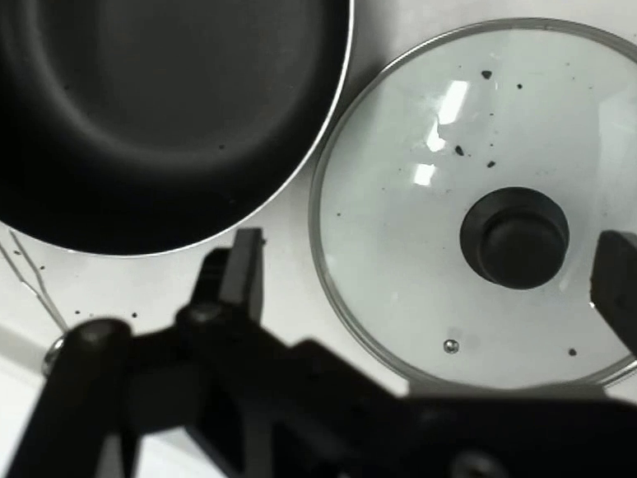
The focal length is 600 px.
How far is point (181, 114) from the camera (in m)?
0.404
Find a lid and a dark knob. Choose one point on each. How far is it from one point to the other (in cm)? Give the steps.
Lid: pixel (521, 141), depth ~ 37.2 cm
Dark knob: pixel (513, 227), depth ~ 34.2 cm
Gap in the image plane ~ 5.3 cm
Depth gap = 37.2 - 34.2 = 3.0 cm
Straight-line distance = sqrt(gap in the image plane**2 + depth gap**2) = sqrt(5.3**2 + 3.0**2) = 6.1 cm
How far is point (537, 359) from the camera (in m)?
0.407
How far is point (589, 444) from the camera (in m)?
0.087
